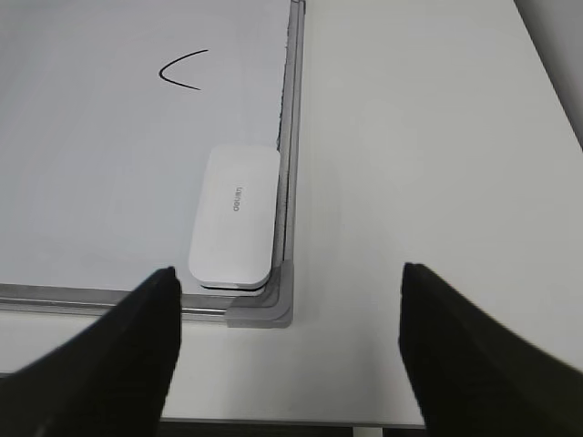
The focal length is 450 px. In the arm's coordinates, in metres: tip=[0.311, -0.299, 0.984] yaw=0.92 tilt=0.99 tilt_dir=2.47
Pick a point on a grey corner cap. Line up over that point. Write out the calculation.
Grey corner cap: at (262, 310)
Going straight down, the gripper lands at: (272, 407)
Gap right in the image ≈ -0.008 m
Gap up in the image ≈ 0.060 m
Image right, in the arm's axes = (cos(yaw), sin(yaw)) = (cos(0.92), sin(0.92)) = (0.606, 0.796)
Image up, in the arm's axes = (-sin(yaw), cos(yaw)) = (-0.796, 0.606)
Move = gap right × image right + gap up × image up = -0.008 × (0.606, 0.796) + 0.060 × (-0.796, 0.606) = (-0.053, 0.030) m
Target = tip + move = (0.311, -0.299) + (-0.053, 0.030) = (0.258, -0.269) m
Length of the move = √((-0.053)² + 0.030²) = 0.061 m
Already lined up (within 0.02 m)? 0.061 ≥ 0.02, so no
